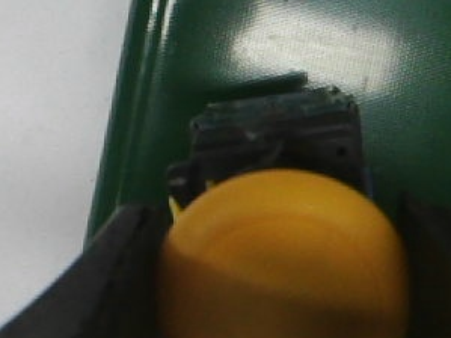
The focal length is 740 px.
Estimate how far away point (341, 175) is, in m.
0.133
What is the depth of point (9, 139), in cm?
26.4
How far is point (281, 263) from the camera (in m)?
0.110
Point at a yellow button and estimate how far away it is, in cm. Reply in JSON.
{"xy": [284, 301], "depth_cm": 11.0}
